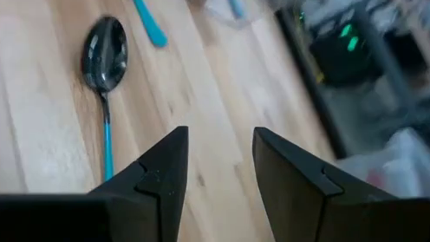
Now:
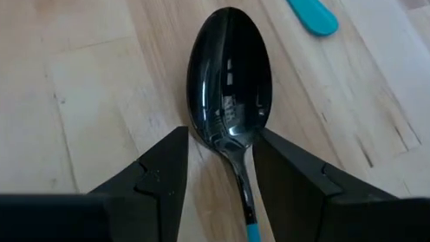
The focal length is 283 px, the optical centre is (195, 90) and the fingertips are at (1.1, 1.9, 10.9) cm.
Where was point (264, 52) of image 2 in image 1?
[126, 46]
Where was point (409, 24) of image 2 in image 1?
[204, 53]
